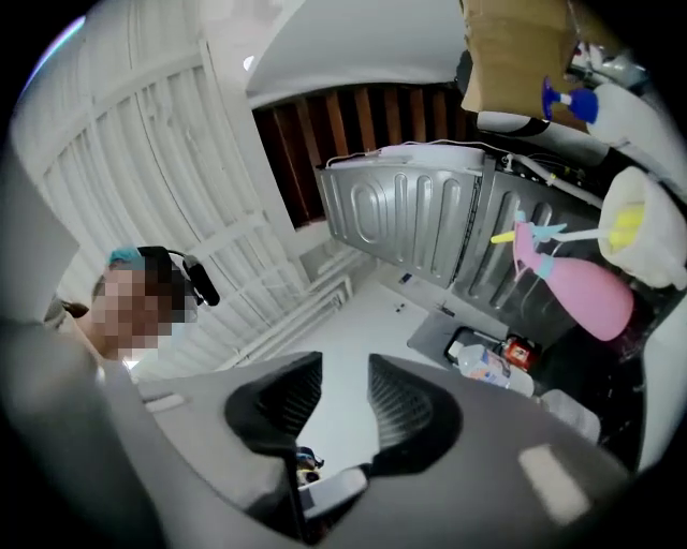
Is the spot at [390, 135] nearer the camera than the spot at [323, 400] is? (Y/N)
Y

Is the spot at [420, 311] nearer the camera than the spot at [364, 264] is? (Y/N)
Y

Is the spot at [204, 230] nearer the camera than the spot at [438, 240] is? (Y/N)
N

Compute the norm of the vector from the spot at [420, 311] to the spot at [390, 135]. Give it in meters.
2.3

